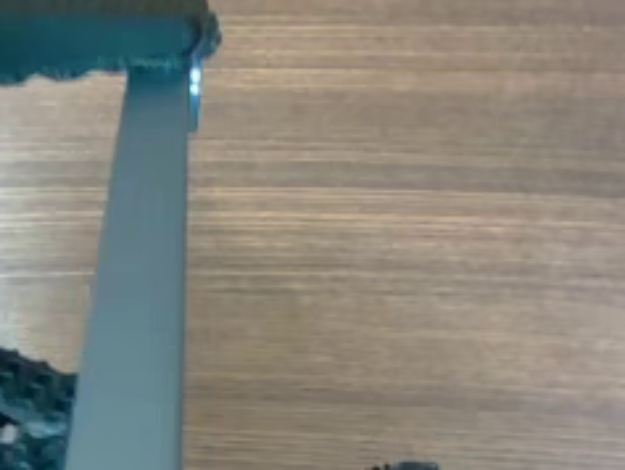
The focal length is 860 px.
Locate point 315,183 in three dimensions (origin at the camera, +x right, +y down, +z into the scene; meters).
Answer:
(0.000, -0.025, 0.421)

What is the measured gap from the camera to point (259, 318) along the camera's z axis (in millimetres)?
394

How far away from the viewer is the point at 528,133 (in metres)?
0.441

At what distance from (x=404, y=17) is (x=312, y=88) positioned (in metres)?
0.065

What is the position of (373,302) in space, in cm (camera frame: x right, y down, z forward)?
(2.5, 3.0, 40.2)

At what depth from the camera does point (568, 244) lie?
0.422m

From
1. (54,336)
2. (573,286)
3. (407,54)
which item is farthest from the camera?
(407,54)

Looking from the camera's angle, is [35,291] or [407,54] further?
[407,54]

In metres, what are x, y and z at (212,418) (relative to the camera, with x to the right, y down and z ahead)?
(-0.045, 0.080, 0.377)

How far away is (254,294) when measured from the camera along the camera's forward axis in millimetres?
398

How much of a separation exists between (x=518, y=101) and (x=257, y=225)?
144 millimetres

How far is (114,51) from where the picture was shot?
3.91 inches

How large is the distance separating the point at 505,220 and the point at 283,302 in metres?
0.110

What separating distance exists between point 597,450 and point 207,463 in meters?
0.161

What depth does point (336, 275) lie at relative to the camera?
0.405 metres

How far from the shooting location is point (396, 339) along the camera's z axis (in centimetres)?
39.8

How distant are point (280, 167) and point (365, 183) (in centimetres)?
4.1

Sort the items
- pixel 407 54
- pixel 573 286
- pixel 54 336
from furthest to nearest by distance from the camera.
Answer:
pixel 407 54 → pixel 573 286 → pixel 54 336

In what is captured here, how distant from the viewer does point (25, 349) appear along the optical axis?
377 mm

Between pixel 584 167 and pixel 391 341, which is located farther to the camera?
pixel 584 167

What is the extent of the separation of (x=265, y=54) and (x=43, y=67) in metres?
0.356

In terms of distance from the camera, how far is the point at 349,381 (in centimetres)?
38.8

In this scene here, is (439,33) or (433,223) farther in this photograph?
(439,33)
